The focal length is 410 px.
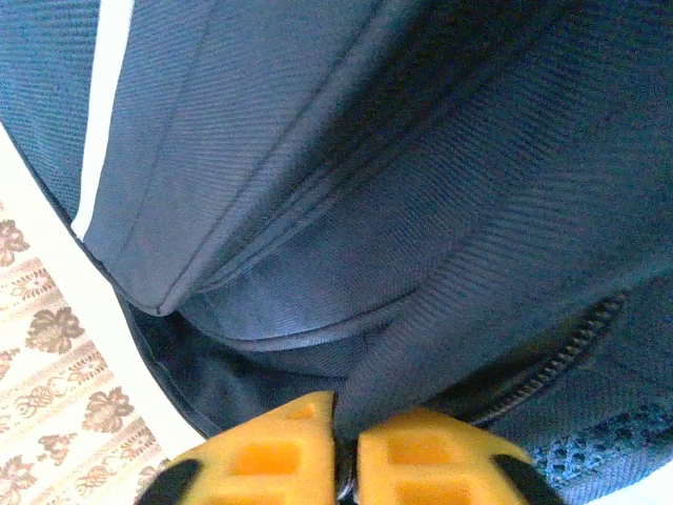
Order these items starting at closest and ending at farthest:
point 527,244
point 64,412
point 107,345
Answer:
point 527,244 → point 107,345 → point 64,412

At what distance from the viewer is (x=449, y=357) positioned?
2.81 inches

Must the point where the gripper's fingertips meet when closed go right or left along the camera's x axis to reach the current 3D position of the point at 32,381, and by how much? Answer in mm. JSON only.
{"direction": "left", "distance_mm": 421}

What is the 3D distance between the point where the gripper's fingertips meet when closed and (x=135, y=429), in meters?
0.668

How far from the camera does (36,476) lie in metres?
0.541

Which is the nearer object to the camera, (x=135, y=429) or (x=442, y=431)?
(x=442, y=431)

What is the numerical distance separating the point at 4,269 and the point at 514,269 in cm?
68.4

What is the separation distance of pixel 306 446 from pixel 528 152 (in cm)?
6.6

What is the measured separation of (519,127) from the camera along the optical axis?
77mm

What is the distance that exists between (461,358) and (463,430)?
0.040 feet

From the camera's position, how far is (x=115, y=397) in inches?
24.35

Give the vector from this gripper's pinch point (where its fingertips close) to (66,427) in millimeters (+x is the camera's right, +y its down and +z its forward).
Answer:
(-385, 211, 478)

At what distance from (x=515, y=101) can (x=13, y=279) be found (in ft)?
2.234

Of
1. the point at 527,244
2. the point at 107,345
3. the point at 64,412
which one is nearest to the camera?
the point at 527,244

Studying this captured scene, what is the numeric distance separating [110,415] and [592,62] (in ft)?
2.365

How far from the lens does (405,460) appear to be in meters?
0.069

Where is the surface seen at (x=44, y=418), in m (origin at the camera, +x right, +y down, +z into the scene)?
(-0.405, 0.228, 0.556)

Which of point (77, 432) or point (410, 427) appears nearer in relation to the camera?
point (410, 427)

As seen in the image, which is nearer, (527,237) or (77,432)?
(527,237)

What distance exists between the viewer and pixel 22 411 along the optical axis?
0.542 metres

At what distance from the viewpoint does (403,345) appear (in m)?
0.073

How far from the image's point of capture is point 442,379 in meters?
0.073

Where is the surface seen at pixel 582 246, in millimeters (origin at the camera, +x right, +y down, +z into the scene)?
(38, -1, 63)

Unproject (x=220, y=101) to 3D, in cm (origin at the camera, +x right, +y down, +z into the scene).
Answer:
(-3.0, -3.8, 10.3)

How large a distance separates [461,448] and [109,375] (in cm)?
68.2

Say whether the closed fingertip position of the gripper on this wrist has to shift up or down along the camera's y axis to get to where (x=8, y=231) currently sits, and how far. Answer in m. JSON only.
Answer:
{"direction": "up", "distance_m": 0.063}

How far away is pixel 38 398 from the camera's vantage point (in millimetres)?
555
